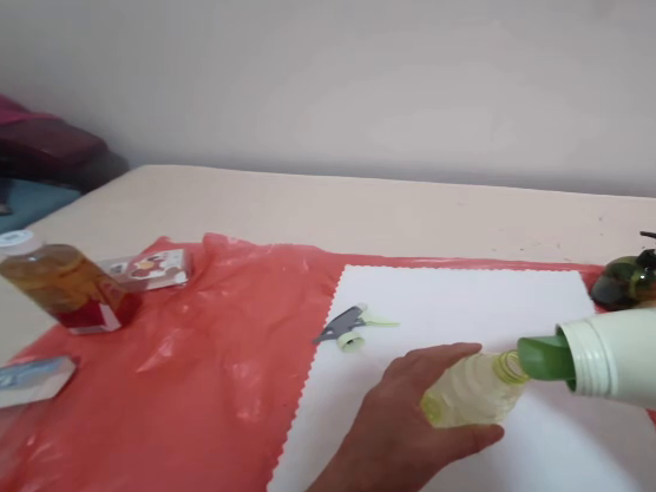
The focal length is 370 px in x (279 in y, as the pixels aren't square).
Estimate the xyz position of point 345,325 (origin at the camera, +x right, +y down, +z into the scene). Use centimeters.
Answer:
(2.5, 13.2, 48.5)

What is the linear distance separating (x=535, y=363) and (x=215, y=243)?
51.5 centimetres

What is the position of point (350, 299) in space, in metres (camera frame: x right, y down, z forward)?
(0.035, 0.098, 0.532)

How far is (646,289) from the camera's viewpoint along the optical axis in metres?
0.413

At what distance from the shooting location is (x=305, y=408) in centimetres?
41.6

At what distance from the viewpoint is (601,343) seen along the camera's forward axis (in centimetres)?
17.7

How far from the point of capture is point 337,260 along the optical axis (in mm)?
601

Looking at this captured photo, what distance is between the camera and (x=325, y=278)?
57.5cm

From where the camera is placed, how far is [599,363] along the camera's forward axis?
17.5 centimetres

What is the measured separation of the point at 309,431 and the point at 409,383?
20.8cm

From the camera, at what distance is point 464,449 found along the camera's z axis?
222mm

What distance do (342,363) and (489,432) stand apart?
0.235m

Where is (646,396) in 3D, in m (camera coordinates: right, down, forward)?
(0.161, 0.105, 0.159)

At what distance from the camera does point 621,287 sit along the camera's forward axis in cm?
43.4

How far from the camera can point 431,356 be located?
0.860 ft
